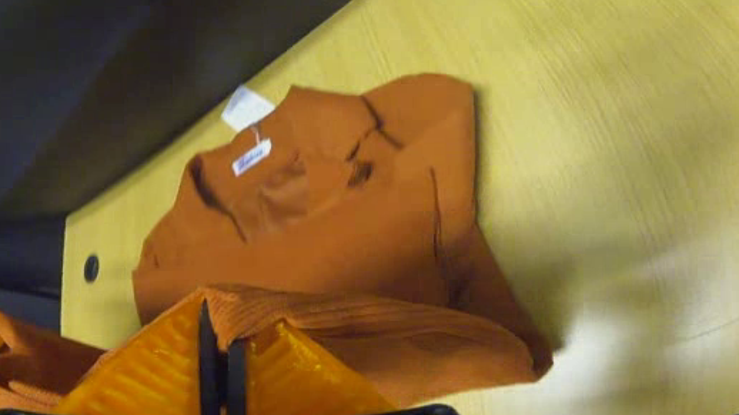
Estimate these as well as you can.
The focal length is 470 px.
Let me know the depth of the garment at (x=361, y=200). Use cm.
34.6 cm.
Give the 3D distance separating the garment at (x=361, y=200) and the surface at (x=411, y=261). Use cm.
6.9 cm.
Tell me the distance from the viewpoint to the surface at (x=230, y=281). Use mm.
414 mm.
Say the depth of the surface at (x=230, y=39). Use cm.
38.0 cm.
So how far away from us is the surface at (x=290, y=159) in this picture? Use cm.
41.1 cm.
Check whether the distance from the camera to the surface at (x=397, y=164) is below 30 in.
Yes.
